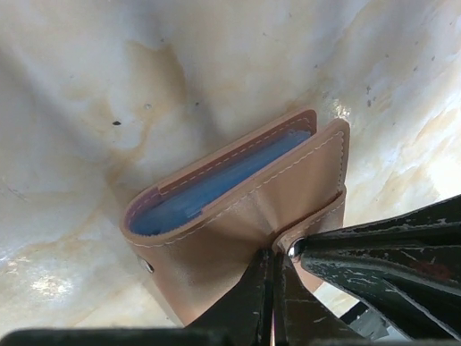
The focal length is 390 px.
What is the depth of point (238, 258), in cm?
13.3
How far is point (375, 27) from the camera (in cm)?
12.5
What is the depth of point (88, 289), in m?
0.12
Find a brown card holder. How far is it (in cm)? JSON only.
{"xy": [285, 204], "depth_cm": 13.0}
